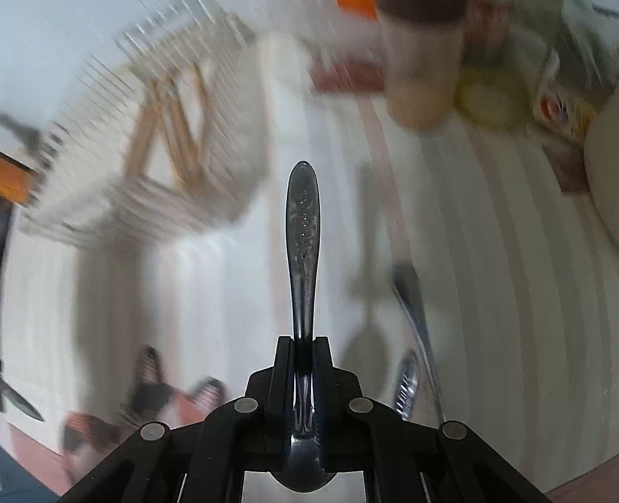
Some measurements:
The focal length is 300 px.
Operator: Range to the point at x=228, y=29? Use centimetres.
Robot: 27.5 centimetres.
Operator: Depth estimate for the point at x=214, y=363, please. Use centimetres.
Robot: 21.2 centimetres.
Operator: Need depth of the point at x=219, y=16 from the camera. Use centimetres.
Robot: 26.0 centimetres.
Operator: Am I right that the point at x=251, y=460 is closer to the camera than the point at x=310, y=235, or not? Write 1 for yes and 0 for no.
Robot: 1
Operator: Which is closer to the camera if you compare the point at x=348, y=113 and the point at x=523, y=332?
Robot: The point at x=523, y=332.
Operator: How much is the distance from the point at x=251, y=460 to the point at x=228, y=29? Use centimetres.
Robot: 38.5 centimetres.
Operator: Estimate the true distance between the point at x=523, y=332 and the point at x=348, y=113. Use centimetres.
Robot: 22.0 centimetres.
